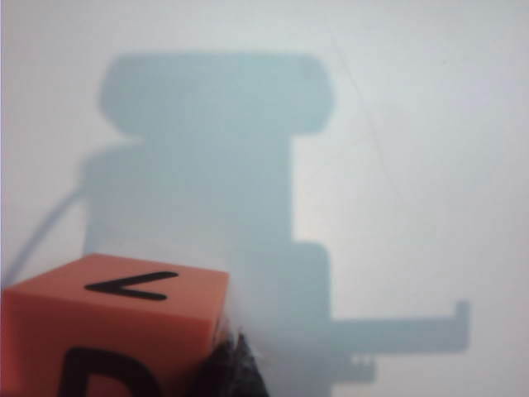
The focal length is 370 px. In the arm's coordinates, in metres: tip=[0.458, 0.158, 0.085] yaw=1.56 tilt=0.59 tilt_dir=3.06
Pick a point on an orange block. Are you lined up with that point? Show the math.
Orange block: at (116, 322)
Going straight down, the gripper lands at: (241, 299)
Offset right in the image ≈ -0.028 m
Offset up in the image ≈ 0.006 m (measured parallel to the ground, though from here the point appears below the landing spot)
Image right, in the arm's axes = (cos(yaw), sin(yaw)) = (cos(1.56), sin(1.56)) = (0.011, 1.000)
Image up, in the arm's axes = (-sin(yaw), cos(yaw)) = (-1.000, 0.011)
Move = offset right · image right + offset up · image up = -0.028 · (0.011, 1.000) + 0.006 · (-1.000, 0.011) = (-0.006, -0.028) m
Goal = tip + move = (0.458, 0.158) + (-0.006, -0.028) = (0.452, 0.130) m
Length of the move = √((-0.006)² + (-0.028)²) = 0.029 m
Lined up (within 0.02 m)? 0.029 ≥ 0.02, so no
